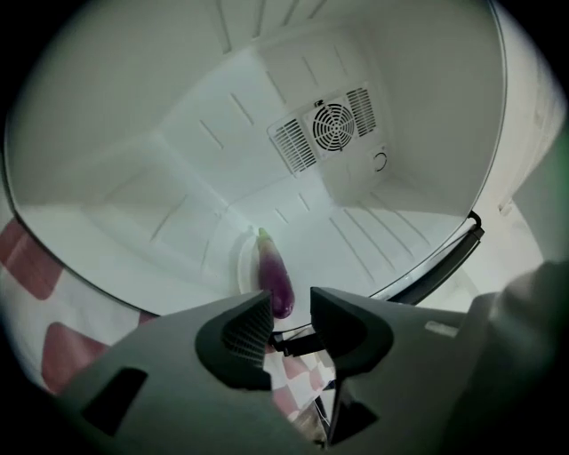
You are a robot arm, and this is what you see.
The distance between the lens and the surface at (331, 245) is 26.7 cm.
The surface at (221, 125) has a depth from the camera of 16.2 cm.
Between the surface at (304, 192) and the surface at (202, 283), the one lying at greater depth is the surface at (304, 192).
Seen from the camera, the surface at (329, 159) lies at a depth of 23.9 cm.
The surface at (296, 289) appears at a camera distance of 23.9 cm.
